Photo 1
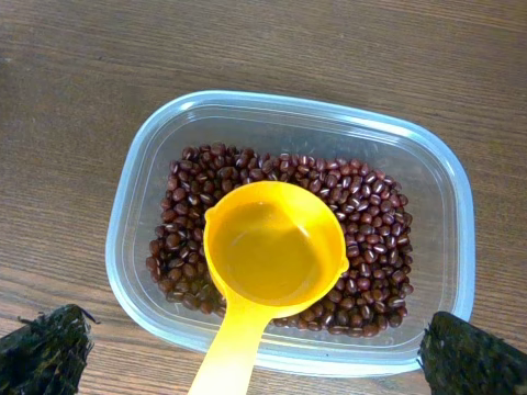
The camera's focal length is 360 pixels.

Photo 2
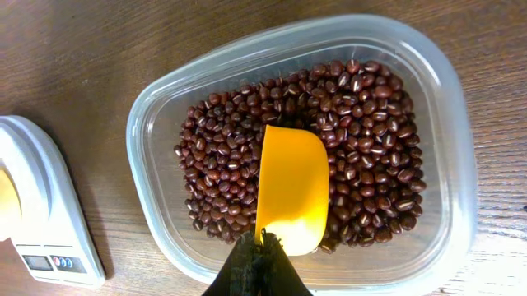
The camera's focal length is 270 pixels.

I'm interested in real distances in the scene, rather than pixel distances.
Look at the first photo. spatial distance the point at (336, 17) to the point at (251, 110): 157 millimeters
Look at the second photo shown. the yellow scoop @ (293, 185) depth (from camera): 117 millimeters
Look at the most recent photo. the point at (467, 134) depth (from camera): 84 millimeters
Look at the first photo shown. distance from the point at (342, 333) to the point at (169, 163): 119 millimeters
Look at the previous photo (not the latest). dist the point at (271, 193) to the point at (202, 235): 41 millimeters
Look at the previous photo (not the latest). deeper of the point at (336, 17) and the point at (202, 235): the point at (336, 17)
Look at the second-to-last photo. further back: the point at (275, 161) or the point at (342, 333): the point at (275, 161)
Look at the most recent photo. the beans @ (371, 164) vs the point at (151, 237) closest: the beans @ (371, 164)
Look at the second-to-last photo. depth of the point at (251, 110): 175 millimeters
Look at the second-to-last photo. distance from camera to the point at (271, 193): 178 millimeters
